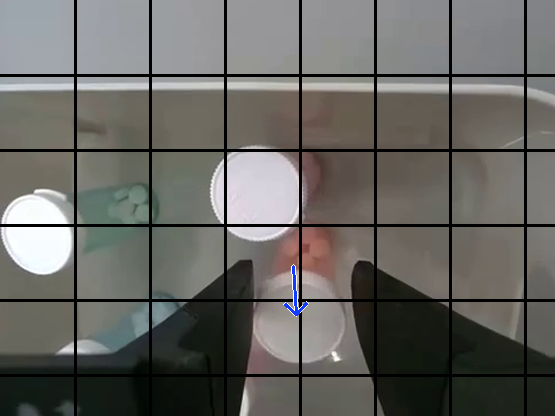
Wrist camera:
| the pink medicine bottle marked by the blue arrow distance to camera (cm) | 10 |
